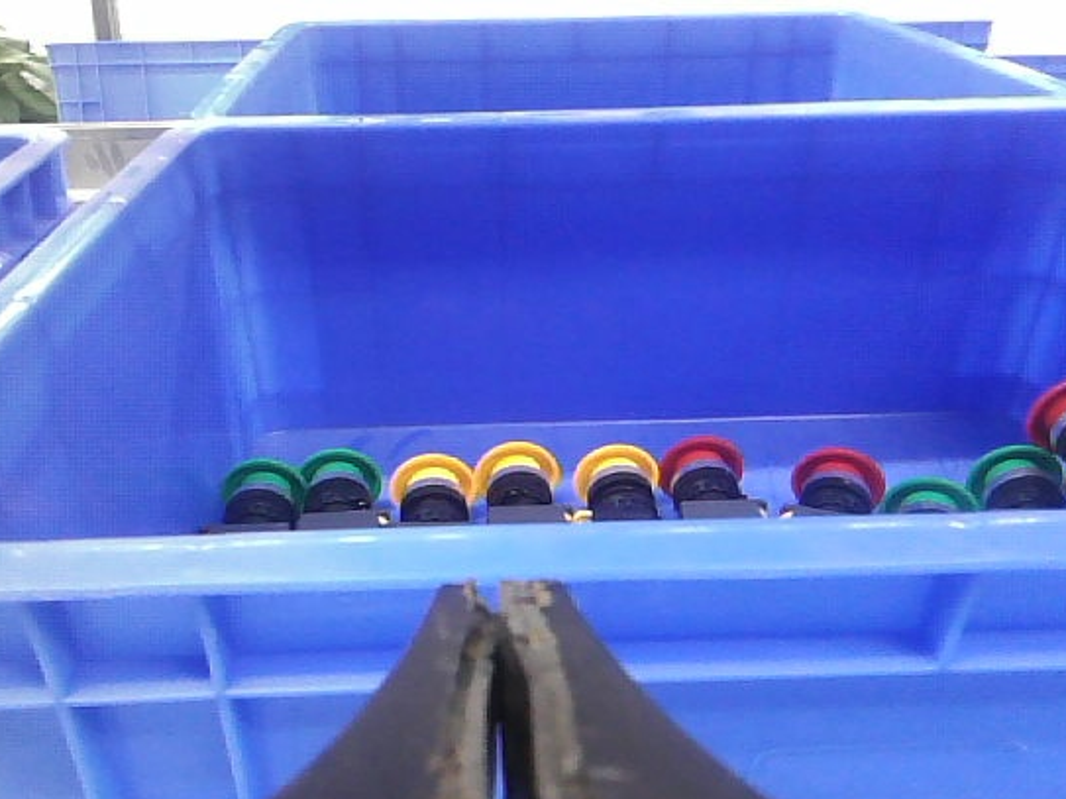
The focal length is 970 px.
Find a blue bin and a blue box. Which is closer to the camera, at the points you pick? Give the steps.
Blue bin: at (809, 57), depth ≈ 69.5 cm
Blue box: at (106, 79), depth ≈ 137.9 cm
Compare the depths: 69.5 < 137.9
Answer: blue bin
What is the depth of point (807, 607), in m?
0.172
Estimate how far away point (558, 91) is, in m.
0.704
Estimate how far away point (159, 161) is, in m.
0.382
